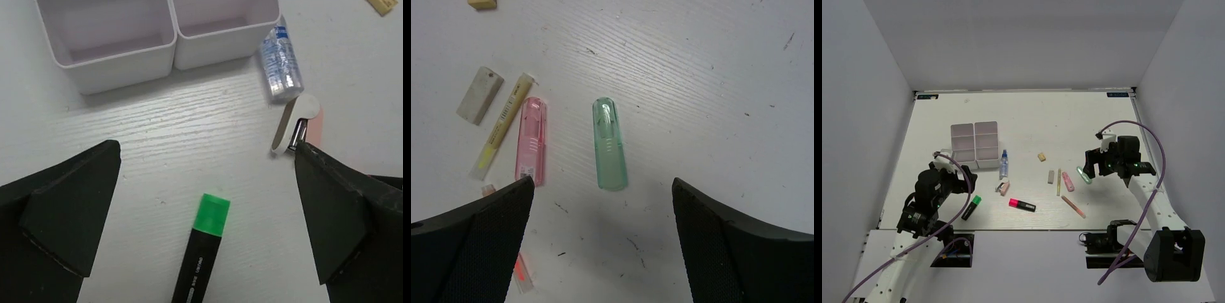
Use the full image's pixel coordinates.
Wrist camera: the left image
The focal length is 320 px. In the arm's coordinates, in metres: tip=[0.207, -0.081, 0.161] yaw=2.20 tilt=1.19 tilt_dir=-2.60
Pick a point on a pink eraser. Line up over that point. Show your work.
Pink eraser: pixel (314, 130)
Going straight down, the gripper lands at: (176, 178)
Gap right in the image ≈ 0.129 m
Gap up in the image ≈ 0.046 m
Image right, in the arm's axes = (cos(yaw), sin(yaw)) = (cos(2.20), sin(2.20)) = (-0.589, 0.808)
Image up, in the arm's axes = (-sin(yaw), cos(yaw)) = (-0.808, -0.589)
Move = gap right × image right + gap up × image up = 0.129 × (-0.589, 0.808) + 0.046 × (-0.808, -0.589) = (-0.113, 0.077) m
New position = tip + move = (0.207, -0.081) + (-0.113, 0.077) = (0.094, -0.004) m
Length of the move = √((-0.113)² + 0.077²) = 0.137 m
Lined up before moving (within 0.02 m)? 0.137 ≥ 0.02, so no
